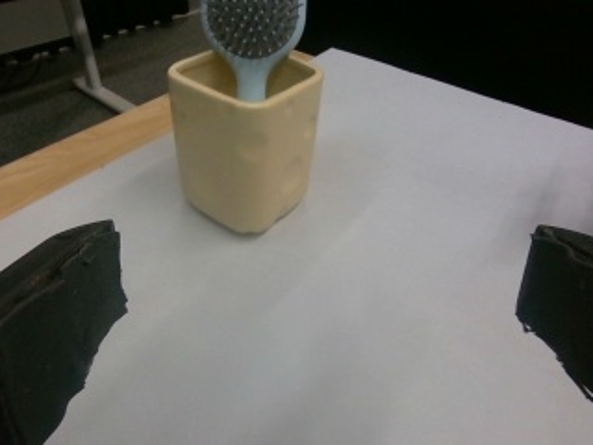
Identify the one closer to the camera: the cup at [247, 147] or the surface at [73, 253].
The surface at [73, 253]
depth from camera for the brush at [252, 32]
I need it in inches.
10.5 in
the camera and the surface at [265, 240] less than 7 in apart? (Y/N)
N
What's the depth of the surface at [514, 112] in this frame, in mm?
500 mm
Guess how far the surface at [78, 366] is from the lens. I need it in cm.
7.1 cm
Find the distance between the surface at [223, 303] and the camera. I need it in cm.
26.3 cm
